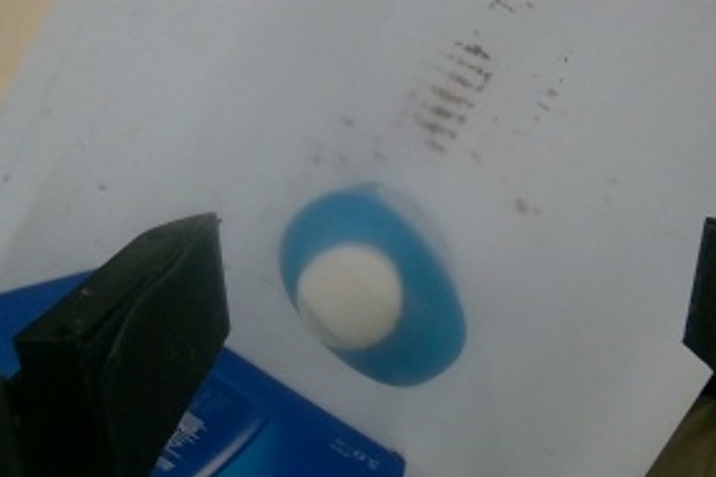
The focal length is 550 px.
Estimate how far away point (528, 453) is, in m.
0.36
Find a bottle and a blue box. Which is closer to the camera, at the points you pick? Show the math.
Bottle: pixel (376, 304), depth: about 17.0 cm
Blue box: pixel (245, 440), depth: about 29.0 cm
Compare the depths: 17.0 < 29.0
Answer: bottle
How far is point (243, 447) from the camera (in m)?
0.28
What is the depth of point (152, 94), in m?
0.37
